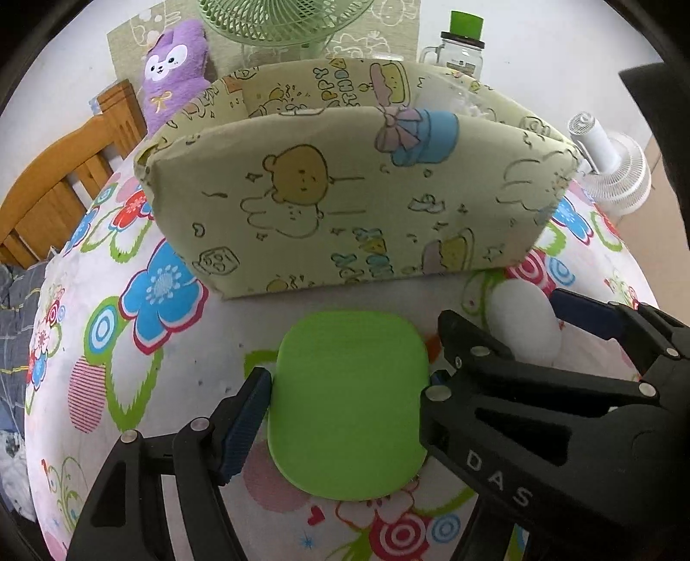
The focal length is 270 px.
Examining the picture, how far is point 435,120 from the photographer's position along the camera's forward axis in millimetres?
67

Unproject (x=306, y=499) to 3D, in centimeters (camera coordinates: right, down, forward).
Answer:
(-1.9, 9.1, 9.6)

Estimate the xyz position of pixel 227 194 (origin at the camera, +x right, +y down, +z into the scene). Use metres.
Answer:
(-0.041, -0.037, 0.079)

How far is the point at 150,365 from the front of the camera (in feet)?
0.410

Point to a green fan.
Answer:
(284, 20)

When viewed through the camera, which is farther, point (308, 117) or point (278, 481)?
point (278, 481)

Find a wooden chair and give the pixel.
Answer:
(55, 189)

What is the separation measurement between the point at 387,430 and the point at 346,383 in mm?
27

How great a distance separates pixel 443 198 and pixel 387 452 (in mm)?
106

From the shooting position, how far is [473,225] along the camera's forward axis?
0.112 m

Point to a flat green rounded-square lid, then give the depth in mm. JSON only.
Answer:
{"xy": [348, 406], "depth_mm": 108}

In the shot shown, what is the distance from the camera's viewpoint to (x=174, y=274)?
15.8 cm

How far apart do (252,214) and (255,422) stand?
0.079 m

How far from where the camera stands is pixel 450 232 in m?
0.115

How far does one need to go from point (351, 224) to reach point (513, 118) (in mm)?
130

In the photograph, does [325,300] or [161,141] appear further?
[325,300]

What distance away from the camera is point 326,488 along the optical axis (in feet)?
0.299

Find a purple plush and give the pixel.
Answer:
(173, 68)

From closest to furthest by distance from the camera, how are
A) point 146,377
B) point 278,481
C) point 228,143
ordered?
point 228,143
point 278,481
point 146,377

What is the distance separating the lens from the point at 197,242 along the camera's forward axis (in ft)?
0.318

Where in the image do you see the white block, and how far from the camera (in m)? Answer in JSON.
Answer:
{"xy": [524, 329], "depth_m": 0.120}

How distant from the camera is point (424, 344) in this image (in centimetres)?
13.4
